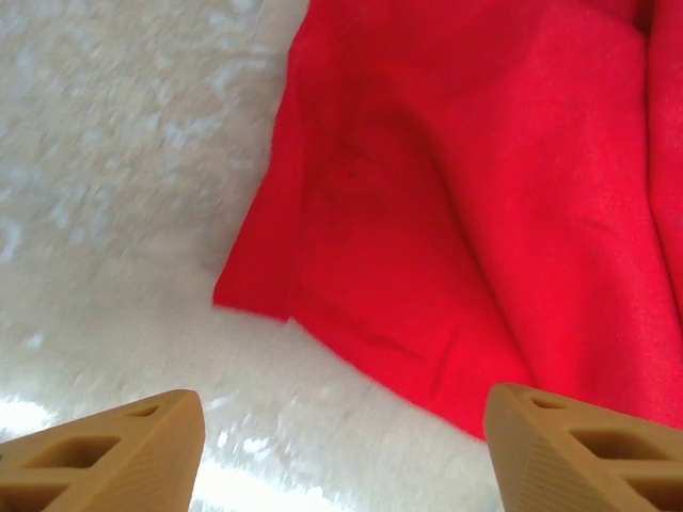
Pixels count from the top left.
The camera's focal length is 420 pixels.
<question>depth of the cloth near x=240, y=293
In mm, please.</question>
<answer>120 mm.</answer>
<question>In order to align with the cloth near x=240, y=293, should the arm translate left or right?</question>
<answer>Left.</answer>
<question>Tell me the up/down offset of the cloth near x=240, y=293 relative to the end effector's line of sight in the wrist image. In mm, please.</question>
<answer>Up by 9 mm.</answer>
